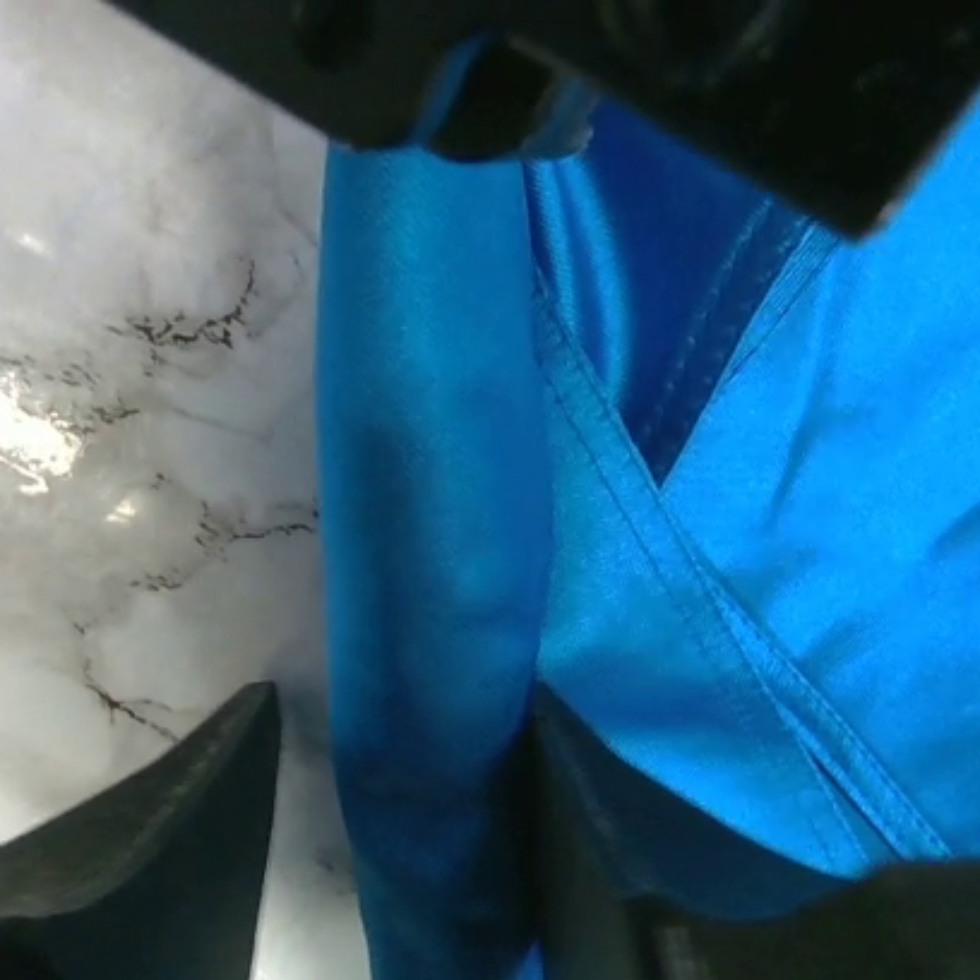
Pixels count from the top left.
Query: How far is the bright blue soft cloth napkin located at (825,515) laterally from where the fingertips are?
Result: 7.1 cm right.
Query: Along the gripper's pointing direction, how far is the fingertip plane from the bright blue soft cloth napkin?
Result: 2.6 cm.
